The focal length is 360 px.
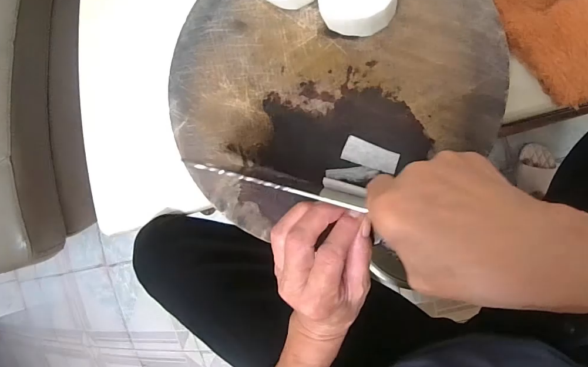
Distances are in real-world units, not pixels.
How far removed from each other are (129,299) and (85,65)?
2.834ft

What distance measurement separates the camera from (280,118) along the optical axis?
303 mm

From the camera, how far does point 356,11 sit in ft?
0.805

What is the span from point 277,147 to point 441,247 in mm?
179

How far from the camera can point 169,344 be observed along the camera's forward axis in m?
1.039

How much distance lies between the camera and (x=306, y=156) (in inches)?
11.59

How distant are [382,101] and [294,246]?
5.12 inches

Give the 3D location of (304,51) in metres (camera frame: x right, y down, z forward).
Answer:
(0.007, -0.112, 0.294)

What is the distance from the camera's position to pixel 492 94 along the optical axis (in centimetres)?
24.0

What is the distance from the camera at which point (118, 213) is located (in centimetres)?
43.8

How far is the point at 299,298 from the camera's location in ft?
0.842

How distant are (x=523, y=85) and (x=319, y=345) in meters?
0.294

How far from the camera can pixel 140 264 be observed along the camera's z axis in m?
0.364

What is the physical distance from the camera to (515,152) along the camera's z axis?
26.27 inches

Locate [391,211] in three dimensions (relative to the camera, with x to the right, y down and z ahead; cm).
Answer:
(4.7, 1.3, 16.9)

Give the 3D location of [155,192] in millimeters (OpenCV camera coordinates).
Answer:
(-171, 10, 423)
